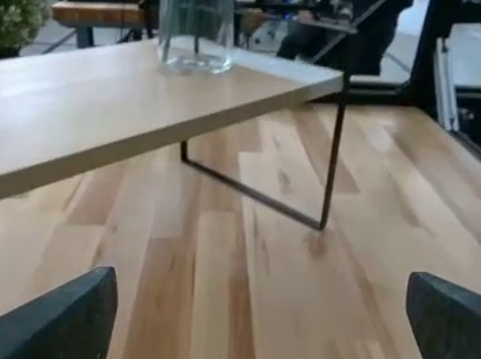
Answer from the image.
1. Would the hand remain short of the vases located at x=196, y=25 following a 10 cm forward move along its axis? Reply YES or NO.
YES
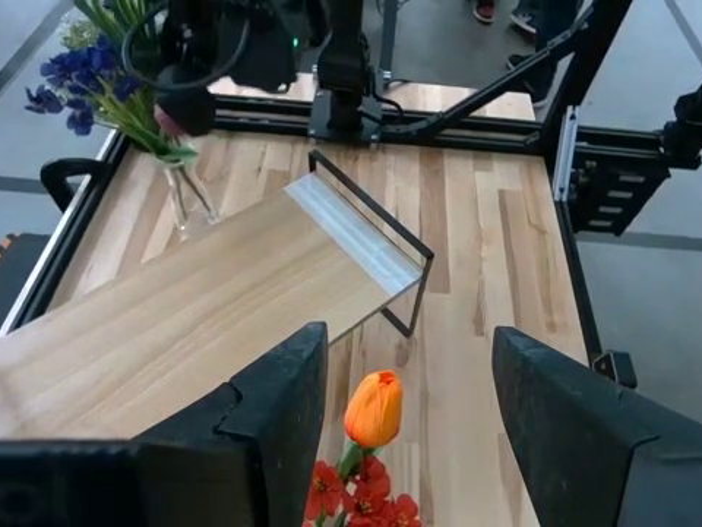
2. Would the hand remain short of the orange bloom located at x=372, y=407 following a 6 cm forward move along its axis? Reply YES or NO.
YES
